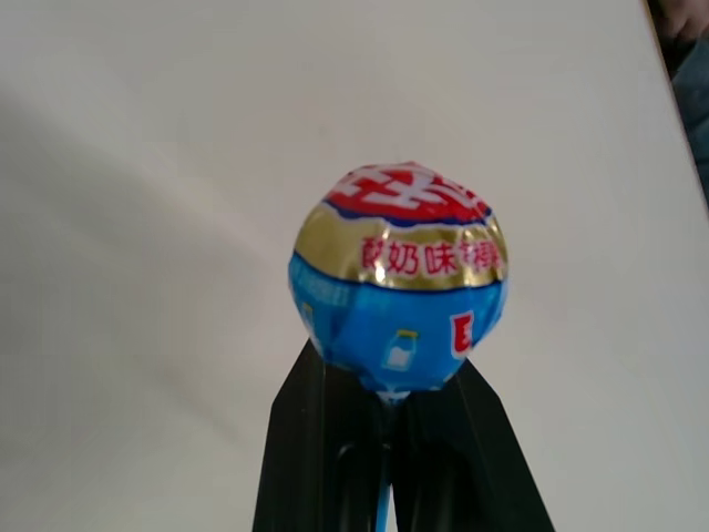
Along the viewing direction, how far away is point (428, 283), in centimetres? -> About 5.9 centimetres.
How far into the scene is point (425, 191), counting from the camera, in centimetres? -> About 6.6 centimetres.
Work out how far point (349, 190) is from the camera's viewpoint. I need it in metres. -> About 0.067 metres.
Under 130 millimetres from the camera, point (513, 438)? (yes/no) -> Yes.
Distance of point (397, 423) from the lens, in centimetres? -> About 6.7 centimetres.
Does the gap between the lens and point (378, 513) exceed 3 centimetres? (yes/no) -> Yes.
